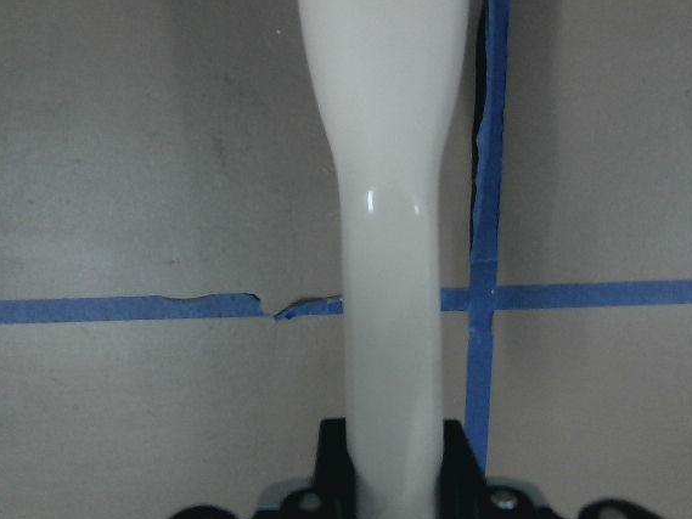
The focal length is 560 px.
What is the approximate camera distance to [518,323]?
21.5 centimetres

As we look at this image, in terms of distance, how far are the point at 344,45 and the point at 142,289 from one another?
130mm

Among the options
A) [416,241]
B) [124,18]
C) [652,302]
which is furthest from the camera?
[652,302]

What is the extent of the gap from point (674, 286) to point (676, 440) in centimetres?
7.2

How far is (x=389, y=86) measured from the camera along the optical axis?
128 millimetres

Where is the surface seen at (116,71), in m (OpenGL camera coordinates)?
(-0.076, 0.062, -0.185)

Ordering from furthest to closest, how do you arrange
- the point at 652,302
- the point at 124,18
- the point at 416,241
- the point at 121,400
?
the point at 121,400 > the point at 652,302 > the point at 124,18 > the point at 416,241

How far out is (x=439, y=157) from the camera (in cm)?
13.7

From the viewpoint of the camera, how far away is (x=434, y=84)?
0.130 metres

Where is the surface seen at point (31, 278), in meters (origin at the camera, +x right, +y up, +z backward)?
(-0.119, -0.007, -0.214)

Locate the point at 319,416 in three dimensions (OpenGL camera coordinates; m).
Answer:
(-0.011, -0.065, -0.233)

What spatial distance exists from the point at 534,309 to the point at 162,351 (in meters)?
0.145

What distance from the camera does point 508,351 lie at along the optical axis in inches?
8.64

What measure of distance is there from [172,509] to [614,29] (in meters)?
0.258

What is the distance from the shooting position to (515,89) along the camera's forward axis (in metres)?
0.182

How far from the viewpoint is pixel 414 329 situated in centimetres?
13.3

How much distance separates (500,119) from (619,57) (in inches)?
1.64

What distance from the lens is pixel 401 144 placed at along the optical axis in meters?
0.130

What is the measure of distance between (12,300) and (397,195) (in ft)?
0.551

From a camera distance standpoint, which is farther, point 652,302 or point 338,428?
point 652,302

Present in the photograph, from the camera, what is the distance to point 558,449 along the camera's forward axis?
235mm

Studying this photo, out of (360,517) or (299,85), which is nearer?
(360,517)
